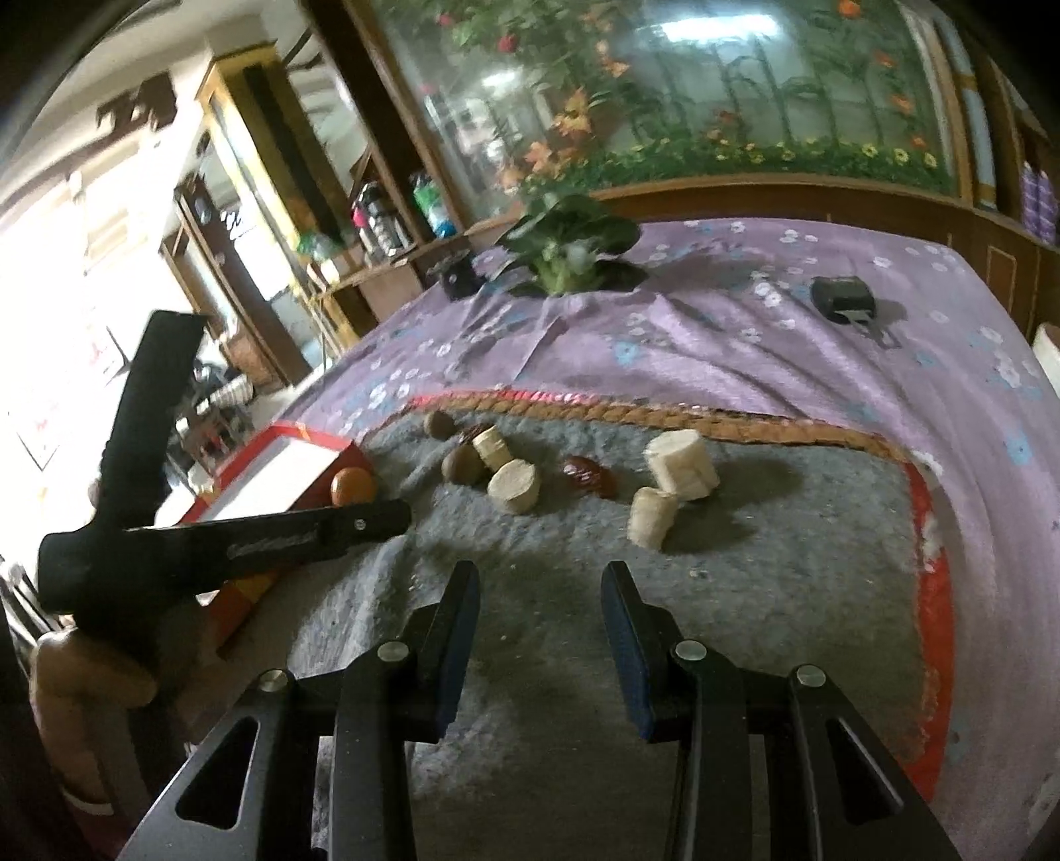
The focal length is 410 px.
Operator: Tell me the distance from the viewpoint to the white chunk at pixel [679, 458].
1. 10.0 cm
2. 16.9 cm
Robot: 2
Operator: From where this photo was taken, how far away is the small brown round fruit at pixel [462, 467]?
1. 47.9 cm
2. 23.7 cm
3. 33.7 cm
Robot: 2
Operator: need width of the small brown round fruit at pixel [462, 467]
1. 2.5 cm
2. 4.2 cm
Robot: 1
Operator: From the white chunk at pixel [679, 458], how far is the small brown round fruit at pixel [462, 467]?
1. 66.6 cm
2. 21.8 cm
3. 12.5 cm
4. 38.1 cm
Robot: 3
